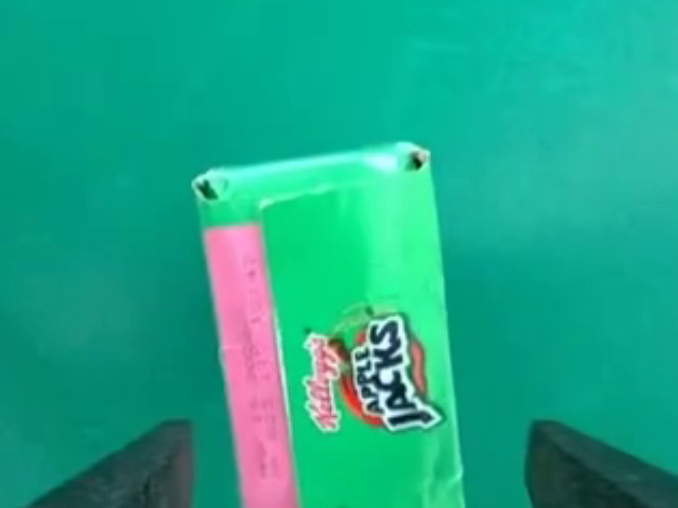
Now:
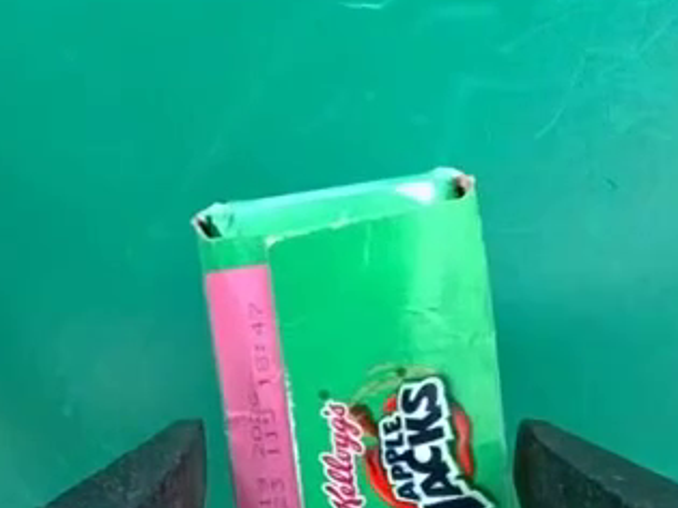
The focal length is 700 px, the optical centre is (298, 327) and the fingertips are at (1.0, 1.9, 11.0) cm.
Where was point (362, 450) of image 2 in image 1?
[338, 374]
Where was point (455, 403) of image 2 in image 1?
[412, 336]
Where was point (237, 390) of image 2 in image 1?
[232, 328]
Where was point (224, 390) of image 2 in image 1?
[221, 328]
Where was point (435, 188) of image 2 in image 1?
[397, 161]
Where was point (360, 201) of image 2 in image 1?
[335, 170]
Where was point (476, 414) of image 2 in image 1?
[428, 344]
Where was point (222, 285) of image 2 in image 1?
[219, 239]
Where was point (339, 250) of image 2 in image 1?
[319, 212]
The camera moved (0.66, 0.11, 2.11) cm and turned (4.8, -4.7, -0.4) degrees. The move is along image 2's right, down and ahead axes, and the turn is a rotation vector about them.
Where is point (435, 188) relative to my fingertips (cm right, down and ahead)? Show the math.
Same point in image 1: (397, 161)
Lens distortion: small
Without the rotation = (397, 161) rotated by (-4.8, 4.7, 0.4) degrees = (455, 221)
Disparity in y = 221 - 188 = 33 px
Pixels from centre = 221 - 327 = -106 px
Depth = (focal length × move down - pixels from centre × move ahead) / disparity = (700 × 0.11 - (-106) × 2.11) / 33 = (77 - (-223.66)) / 33 = 300.66 / 33 = 9.1 cm
Right of the camera = (x - centre x) × depth / focal length = (435 - 298) × 9.1 / 700 = 1.8 cm
Down from the camera = (y - centre y) × depth / focal length = (188 - 327) × 9.1 / 700 = -1.8 cm
Offset = (right, down, depth) - fingertips = (1.8, -1.8, 9.1) - (1.0, 1.9, 11.0) = (0.8, -3.7, -1.9) cm
Between the fingers? no
